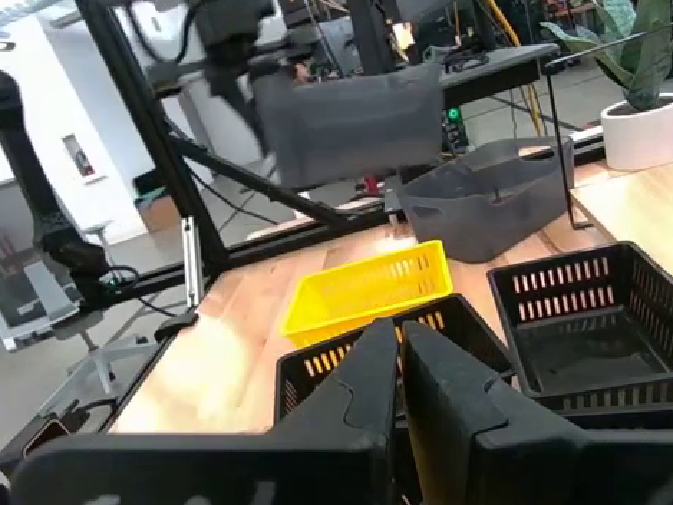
(1) Tell me the distance from the viewpoint to the spot at (587,393). Measure in inches.
Solution: Looks like 10.2 inches.
(2) Work out how far the spot at (513,66) is from the camera's viewpoint. Measure in inches.
Solution: The depth is 39.3 inches.
(3) The spot at (385,56) or the spot at (276,342): which one is nearer the camera?
Solution: Going with the spot at (276,342).
(4) how far is the spot at (587,393) from the spot at (131,203) in real life
Measure in inches.
Solution: Roughly 186.7 inches in a straight line.
(5) closer one? the spot at (131,203) / the spot at (380,35)
Solution: The spot at (380,35) is closer.
(6) Report the depth value at the spot at (451,484). Measure in inches.
Solution: Somewhere near 2.8 inches.
